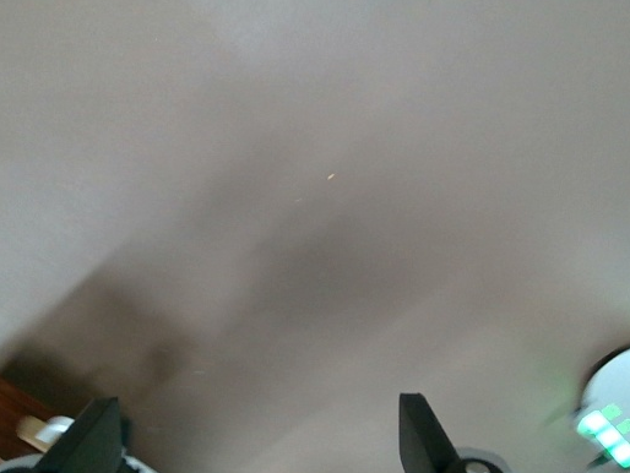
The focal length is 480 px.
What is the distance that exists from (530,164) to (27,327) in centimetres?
63.9

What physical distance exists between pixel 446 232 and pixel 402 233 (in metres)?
0.05

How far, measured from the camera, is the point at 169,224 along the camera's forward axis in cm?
54.2

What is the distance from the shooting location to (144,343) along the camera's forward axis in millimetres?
603

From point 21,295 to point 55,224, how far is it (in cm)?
11.1

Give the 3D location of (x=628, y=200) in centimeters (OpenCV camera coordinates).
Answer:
(36.7, -4.3, 57.1)

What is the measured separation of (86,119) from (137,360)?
0.31 m

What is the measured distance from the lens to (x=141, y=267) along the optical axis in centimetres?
56.1

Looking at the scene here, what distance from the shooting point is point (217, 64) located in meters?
0.48

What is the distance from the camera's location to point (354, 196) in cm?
54.4

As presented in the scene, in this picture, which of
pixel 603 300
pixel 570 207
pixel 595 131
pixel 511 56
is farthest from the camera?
pixel 603 300

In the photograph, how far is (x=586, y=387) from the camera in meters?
0.67

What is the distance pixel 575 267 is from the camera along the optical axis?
1.975ft

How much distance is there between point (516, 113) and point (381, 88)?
0.15 m

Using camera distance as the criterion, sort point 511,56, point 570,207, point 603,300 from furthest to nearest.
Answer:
point 603,300 > point 570,207 > point 511,56

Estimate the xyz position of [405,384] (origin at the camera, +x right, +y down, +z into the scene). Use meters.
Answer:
(0.123, 0.202, 0.658)

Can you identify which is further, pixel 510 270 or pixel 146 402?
pixel 146 402

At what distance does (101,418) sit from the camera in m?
0.13

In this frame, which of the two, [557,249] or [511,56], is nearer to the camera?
[511,56]

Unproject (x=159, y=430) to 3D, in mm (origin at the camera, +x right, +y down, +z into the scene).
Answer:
(-221, 276, 664)

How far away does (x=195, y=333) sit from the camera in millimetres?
603

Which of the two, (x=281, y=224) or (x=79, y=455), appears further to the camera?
(x=281, y=224)

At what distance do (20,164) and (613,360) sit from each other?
0.78 metres
